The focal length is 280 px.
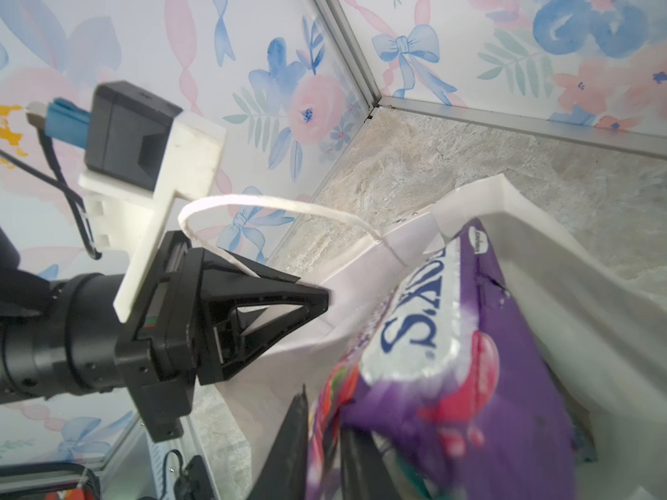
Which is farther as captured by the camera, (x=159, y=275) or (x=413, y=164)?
(x=413, y=164)

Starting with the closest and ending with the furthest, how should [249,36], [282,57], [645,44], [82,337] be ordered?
[82,337] → [645,44] → [249,36] → [282,57]

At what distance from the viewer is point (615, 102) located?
0.35 m

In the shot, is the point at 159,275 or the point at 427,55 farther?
the point at 427,55

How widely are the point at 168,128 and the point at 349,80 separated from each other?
598mm

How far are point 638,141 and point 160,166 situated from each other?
0.50 metres

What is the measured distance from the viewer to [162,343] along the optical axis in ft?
0.38

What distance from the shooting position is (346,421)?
0.07m

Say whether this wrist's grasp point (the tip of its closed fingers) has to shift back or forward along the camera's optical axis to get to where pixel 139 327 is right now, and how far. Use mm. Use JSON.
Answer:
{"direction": "forward", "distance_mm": 26}

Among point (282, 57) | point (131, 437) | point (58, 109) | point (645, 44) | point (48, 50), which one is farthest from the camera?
point (131, 437)

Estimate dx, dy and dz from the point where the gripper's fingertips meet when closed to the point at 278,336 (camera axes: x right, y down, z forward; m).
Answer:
(-0.032, 0.002, 0.087)

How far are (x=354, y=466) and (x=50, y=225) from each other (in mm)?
542

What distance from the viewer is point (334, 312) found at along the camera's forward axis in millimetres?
199

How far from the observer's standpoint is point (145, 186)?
11.3 cm

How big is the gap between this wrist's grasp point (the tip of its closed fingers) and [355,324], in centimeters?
11.9

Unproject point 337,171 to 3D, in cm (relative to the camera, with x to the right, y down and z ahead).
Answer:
(0.7, -15.7, 59.8)

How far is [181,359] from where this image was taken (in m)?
0.12

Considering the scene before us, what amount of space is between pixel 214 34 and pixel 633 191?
589 millimetres

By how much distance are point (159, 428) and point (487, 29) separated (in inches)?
20.34

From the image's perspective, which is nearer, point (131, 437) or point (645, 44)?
point (645, 44)

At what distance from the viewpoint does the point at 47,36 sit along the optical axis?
12.74 inches

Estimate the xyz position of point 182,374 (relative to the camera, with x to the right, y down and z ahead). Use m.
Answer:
(-0.069, 0.054, 0.127)

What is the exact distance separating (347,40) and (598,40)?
1.280 ft

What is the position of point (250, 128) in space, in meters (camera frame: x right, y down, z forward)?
(-0.158, -0.215, 0.527)

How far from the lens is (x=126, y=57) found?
377 mm

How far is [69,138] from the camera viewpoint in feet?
0.35

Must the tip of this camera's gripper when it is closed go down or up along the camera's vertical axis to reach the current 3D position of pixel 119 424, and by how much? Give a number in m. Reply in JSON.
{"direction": "down", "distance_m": 0.321}
